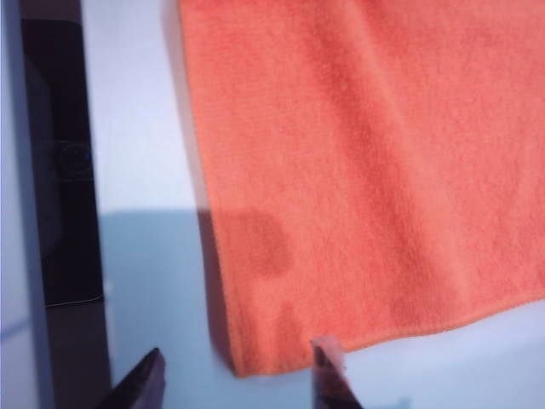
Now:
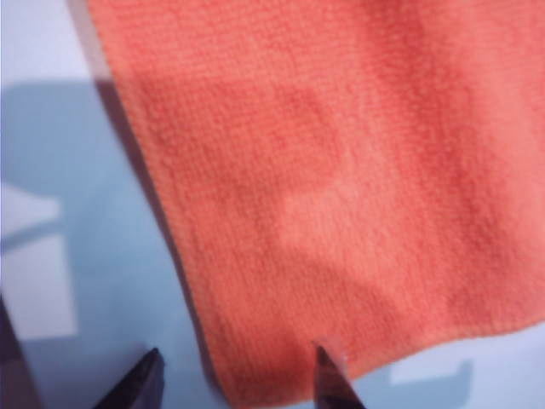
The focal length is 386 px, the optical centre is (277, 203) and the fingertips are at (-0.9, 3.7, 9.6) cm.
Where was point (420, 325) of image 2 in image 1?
[372, 324]
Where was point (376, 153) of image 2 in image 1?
[343, 202]
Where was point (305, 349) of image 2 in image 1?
[291, 334]
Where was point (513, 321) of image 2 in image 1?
[434, 323]
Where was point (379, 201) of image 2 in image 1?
[344, 233]
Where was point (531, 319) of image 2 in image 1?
[446, 322]
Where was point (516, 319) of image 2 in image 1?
[436, 321]
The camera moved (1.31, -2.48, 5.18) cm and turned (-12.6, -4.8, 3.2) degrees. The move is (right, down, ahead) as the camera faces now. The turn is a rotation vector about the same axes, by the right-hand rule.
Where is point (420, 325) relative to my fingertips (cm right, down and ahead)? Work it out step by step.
Match in image 1: (372, 324)
Lens distortion: small
With the camera's turn undone = (372, 324) rotated by (12.6, 4.8, -3.2) degrees = (407, 231)
Disparity in y = 231 − 325 = -94 px
Pixels from centre = 231 − 203 = 28 px
Depth = (focal length × move down − pixels from centre × move ahead) / disparity = (386 × (-2.48) − 28 × 5.18) / (-94) = (-957.28 − 145.04) / (-94) = -1102.32 / (-94) = 11.7 cm
Right of the camera = (x − centre x) × depth / focal length = (420 − 277) × 11.7 / 386 = 4.3 cm
Down from the camera = (y − centre y) × depth / focal length = (325 − 203) × 11.7 / 386 = 3.7 cm
Offset = (right, down, depth) − fingertips = (4.3, 3.7, 11.7) − (-0.9, 3.7, 9.6) = (5.2, 0.0, 2.1) cm
Would the fingertips close on that exact spot? no
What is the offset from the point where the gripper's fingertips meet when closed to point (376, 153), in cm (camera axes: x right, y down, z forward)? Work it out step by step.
Match in image 1: (343, 202)
Lens distortion: small
With the camera's turn undone = (343, 202) rotated by (12.6, 4.8, -3.2) degrees = (377, 110)
Disparity in y = 110 − 153 = -43 px
Pixels from centre = 110 − 203 = -93 px
Depth = (focal length × move down − pixels from centre × move ahead) / disparity = (386 × (-2.48) − (-93) × 5.18) / (-43) = (-957.28 − (-481.74)) / (-43) = -475.54 / (-43) = 11.1 cm
Right of the camera = (x − centre x) × depth / focal length = (376 − 277) × 11.1 / 386 = 2.8 cm
Down from the camera = (y − centre y) × depth / focal length = (153 − 203) × 11.1 / 386 = -1.4 cm
Offset = (right, down, depth) − fingertips = (2.8, -1.4, 11.1) − (-0.9, 3.7, 9.6) = (3.7, -5.1, 1.5) cm
Would the fingertips close on that exact spot? no
